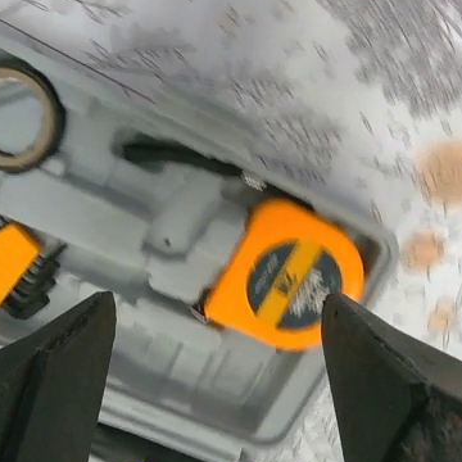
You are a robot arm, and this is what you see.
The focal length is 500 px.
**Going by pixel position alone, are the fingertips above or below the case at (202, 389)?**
above

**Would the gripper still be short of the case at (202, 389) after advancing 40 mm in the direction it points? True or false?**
false

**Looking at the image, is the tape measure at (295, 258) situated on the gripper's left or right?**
right

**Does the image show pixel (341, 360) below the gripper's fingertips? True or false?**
true

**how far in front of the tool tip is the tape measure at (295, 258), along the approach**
about 4.6 cm

